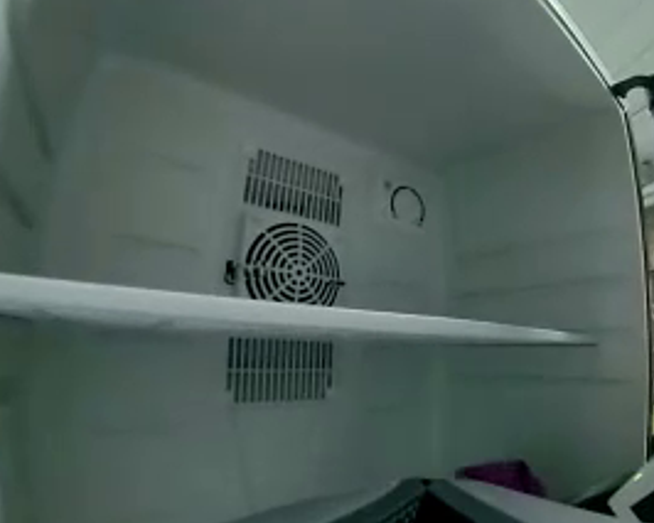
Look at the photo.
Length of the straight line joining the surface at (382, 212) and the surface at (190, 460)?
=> 26.8 cm
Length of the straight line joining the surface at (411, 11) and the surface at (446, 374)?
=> 31.6 cm
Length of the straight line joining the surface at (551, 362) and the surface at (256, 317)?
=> 26.2 cm
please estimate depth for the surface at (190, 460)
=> 23.6 cm
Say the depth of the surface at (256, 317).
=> 10.9 cm
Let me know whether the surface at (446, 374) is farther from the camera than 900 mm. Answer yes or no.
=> No
